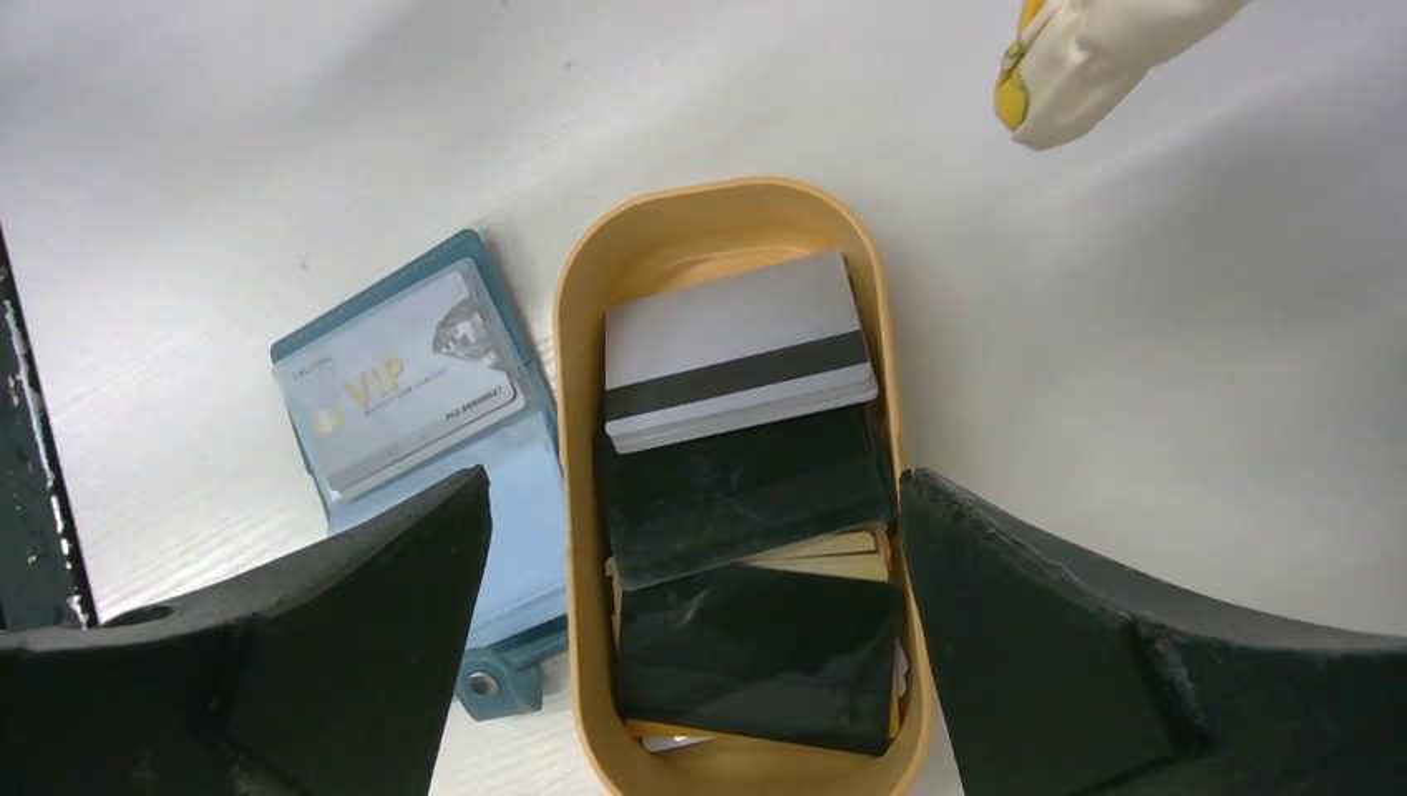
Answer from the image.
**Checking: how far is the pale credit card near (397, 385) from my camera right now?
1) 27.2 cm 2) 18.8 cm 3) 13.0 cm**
1) 27.2 cm

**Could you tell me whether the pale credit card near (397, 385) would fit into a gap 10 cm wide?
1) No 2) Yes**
2) Yes

